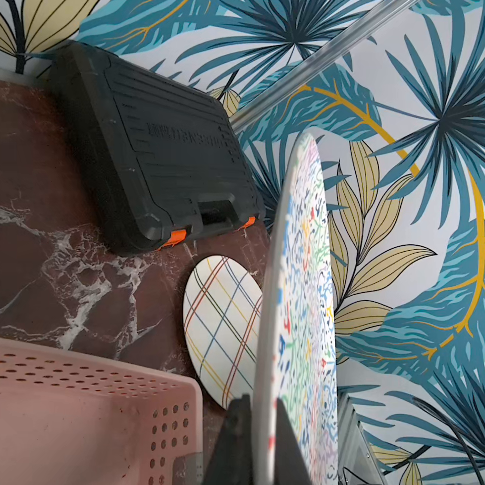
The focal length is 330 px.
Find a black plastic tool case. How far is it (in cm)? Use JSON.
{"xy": [154, 144], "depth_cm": 48.6}
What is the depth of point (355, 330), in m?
0.83
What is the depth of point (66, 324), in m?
0.36
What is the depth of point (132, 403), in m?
0.38
